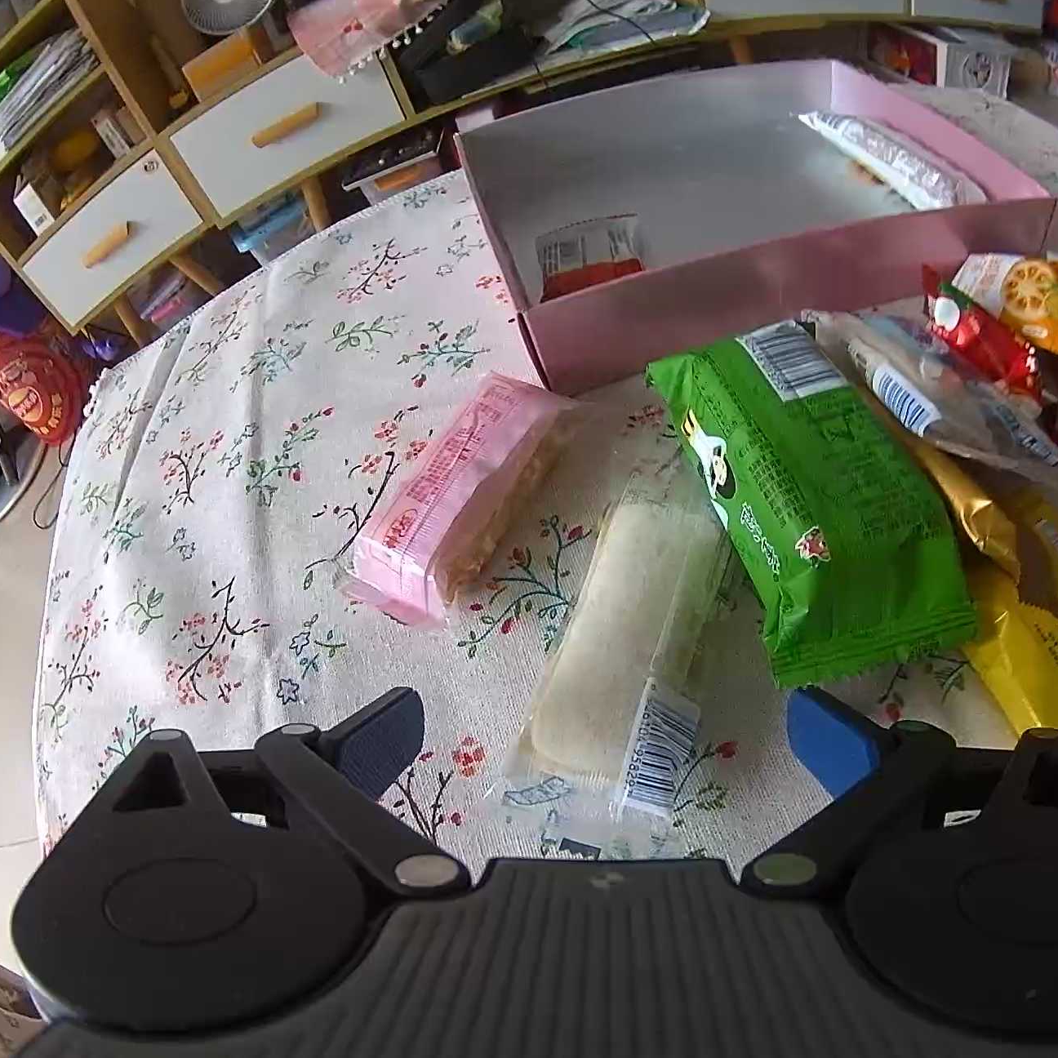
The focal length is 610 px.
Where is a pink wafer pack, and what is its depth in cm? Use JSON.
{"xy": [455, 495], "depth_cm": 18.0}
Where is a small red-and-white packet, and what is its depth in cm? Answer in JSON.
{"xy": [590, 259], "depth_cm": 24.2}
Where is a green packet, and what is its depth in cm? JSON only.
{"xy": [806, 504], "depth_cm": 13.5}
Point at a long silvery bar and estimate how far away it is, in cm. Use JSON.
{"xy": [888, 157], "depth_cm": 24.1}
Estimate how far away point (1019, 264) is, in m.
0.17
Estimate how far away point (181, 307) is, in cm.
91.5
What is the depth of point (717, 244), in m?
0.26
